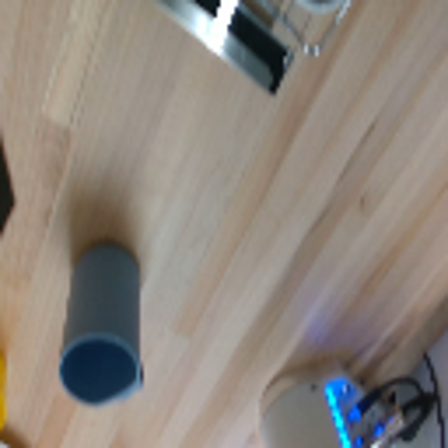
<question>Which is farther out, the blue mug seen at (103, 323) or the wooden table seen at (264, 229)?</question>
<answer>wooden table</answer>
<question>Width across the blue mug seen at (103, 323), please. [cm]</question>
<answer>7</answer>
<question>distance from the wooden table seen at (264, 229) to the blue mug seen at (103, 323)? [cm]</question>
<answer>19</answer>
